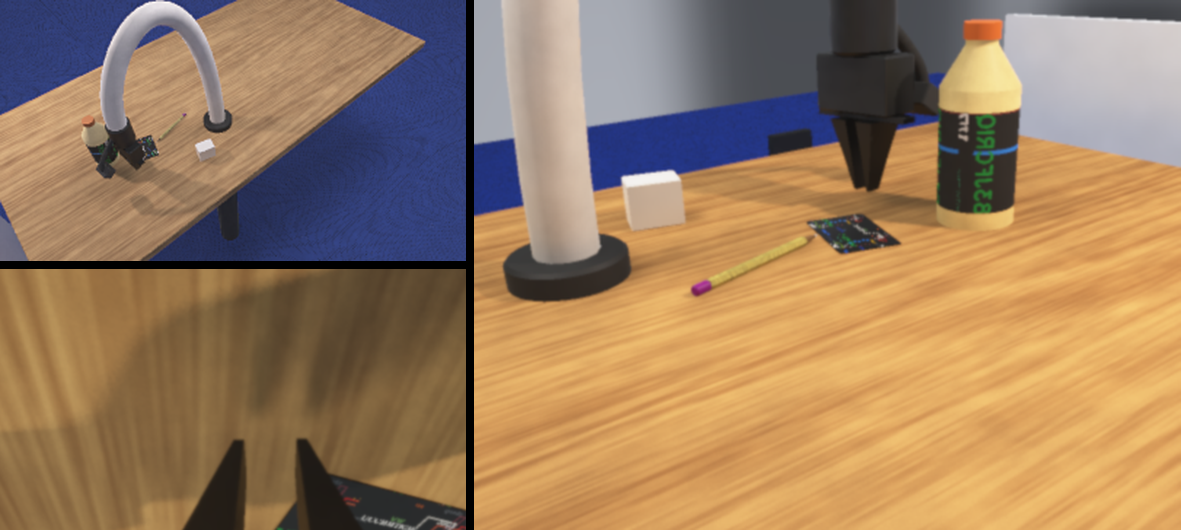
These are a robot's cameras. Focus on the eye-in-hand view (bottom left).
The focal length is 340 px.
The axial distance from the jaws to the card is 0.6 inches.
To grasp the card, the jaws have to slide right.
